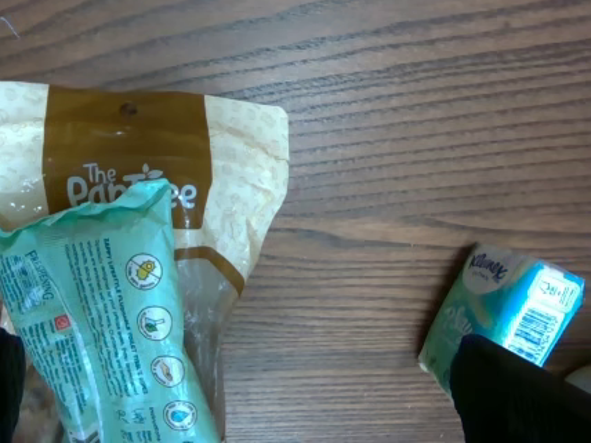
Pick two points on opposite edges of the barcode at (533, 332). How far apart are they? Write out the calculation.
Actual size ≈ 1.5 cm
Edge pixels: (518, 323), (551, 342)
Size in the image = sqrt((551 - 518)^2 + (342 - 323)^2) = 38 px
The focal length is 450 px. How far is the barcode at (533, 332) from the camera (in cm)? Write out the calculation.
Distance from the camera = focal length * actual size / size in the image = 450 * 1.5 / 38 = 17.8 cm
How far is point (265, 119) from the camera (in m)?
0.222
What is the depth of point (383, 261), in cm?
23.8
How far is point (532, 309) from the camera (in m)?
0.191
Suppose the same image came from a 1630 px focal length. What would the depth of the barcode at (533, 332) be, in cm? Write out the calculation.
Distance from the camera = focal length * actual size / size in the image = 1630 * 1.5 / 38 = 64.3 cm
